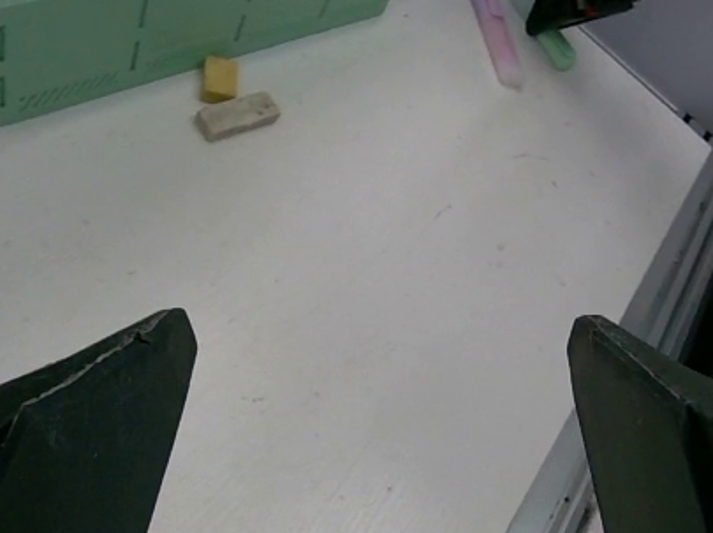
If the grey eraser located at <245, 113> were pushed to the left in the image, would it end up nearer the photo's centre? Answer: No
Suppose the yellow eraser located at <222, 73> gets nudged to the right in the picture; would it end up more centred? Answer: Yes
To get closer to the grey eraser located at <245, 113>, which way should the gripper slide sideways in the camera's view, left or right? Answer: Left
